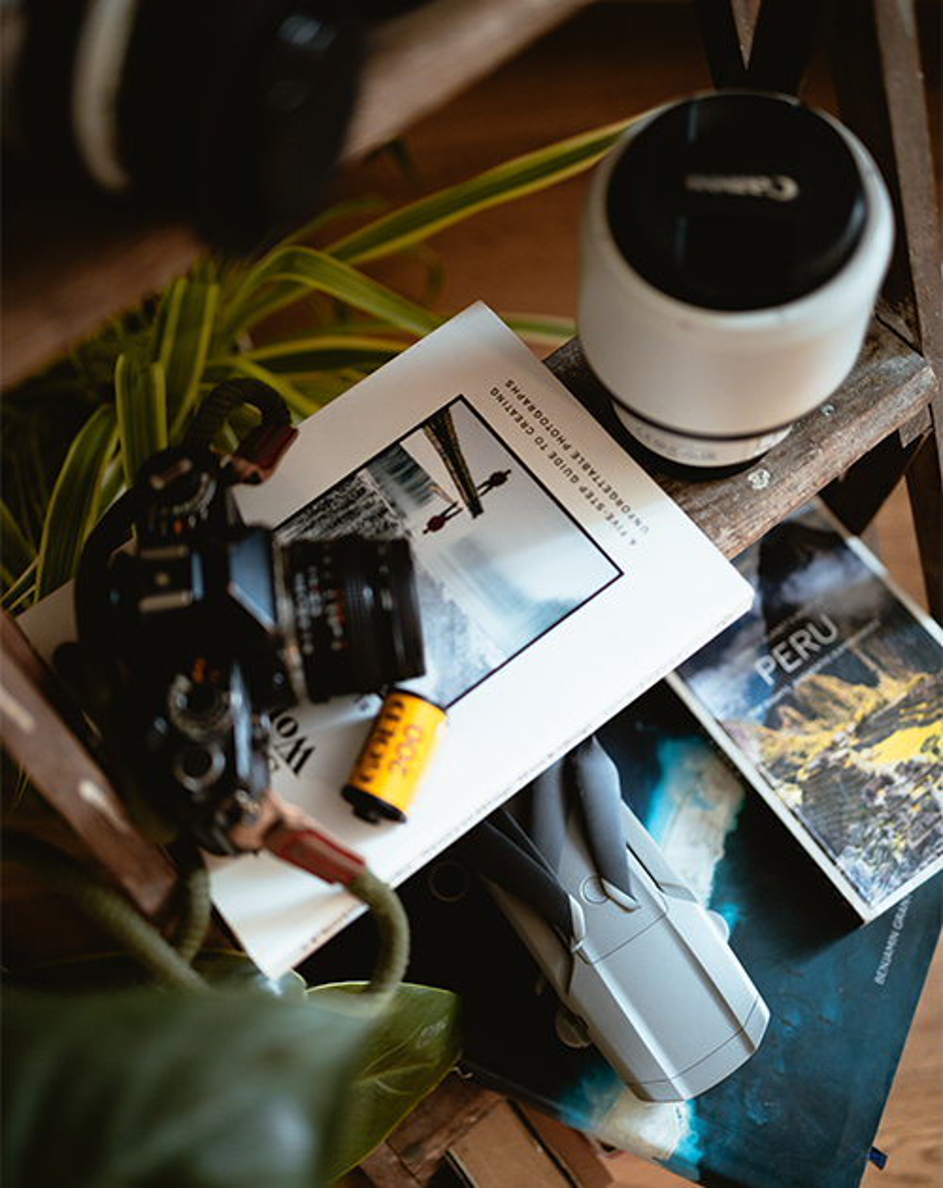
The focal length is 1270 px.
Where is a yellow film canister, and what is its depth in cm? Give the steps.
Location: (395, 757)
Edge pixels: (364, 819), (423, 698)
Apparent size = sqrt((423 - 364)**2 + (819 - 698)**2) = 135 px
Physical size ~ 4.6 cm
Depth = focal length * physical size / apparent size = 1270 * 4.6 / 135 = 43.3 cm
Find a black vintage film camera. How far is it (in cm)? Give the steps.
Location: (227, 634)
Edge pixels: (151, 800), (272, 532)
Apparent size = sqrt((272 - 151)**2 + (800 - 532)**2) = 294 px
Physical size ~ 9.6 cm
Depth = focal length * physical size / apparent size = 1270 * 9.6 / 294 = 41.5 cm
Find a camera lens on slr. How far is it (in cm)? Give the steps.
Location: (353, 613)
Edge pixels: (338, 538), (370, 691)
Apparent size = sqrt((370 - 338)**2 + (691 - 538)**2) = 156 px
Physical size ~ 5.2 cm
Depth = focal length * physical size / apparent size = 1270 * 5.2 / 156 = 42.3 cm
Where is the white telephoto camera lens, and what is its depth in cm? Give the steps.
Location: (728, 272)
Edge pixels: (679, 464), (777, 95)
Apparent size = sqrt((777 - 679)**2 + (464 - 95)**2) = 382 px
Physical size ~ 11.8 cm
Depth = focal length * physical size / apparent size = 1270 * 11.8 / 382 = 39.2 cm
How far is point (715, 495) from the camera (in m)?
0.490
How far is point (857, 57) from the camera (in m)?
0.483
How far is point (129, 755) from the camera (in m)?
0.420
